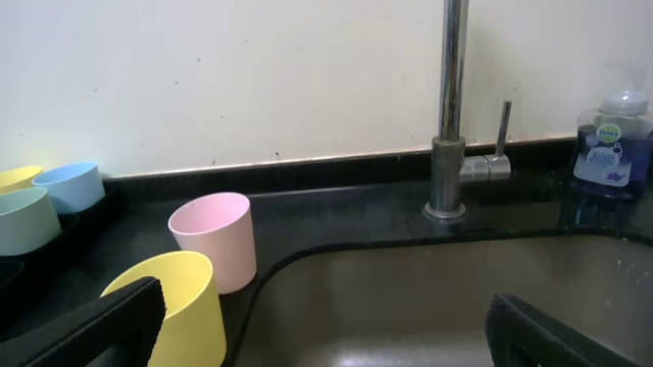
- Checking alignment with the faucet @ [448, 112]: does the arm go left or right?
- right
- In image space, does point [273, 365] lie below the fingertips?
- yes
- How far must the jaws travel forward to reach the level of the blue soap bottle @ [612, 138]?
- about 0.301 m
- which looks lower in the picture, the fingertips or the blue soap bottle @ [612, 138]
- the fingertips
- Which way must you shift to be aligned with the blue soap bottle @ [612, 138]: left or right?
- right
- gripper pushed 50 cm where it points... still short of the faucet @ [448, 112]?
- no
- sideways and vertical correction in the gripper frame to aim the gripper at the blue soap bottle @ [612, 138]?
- 0.326 m right and 0.056 m down
